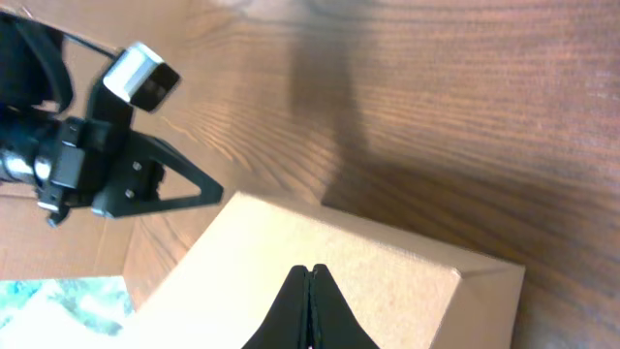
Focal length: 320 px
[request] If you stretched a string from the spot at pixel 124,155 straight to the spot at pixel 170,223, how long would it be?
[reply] roughly 18.7 inches
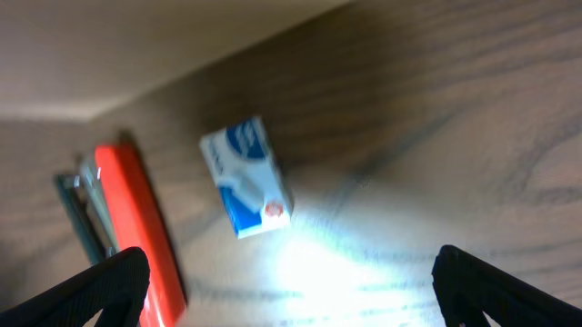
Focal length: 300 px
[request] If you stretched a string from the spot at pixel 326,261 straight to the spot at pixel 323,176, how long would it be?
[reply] roughly 1.8 inches
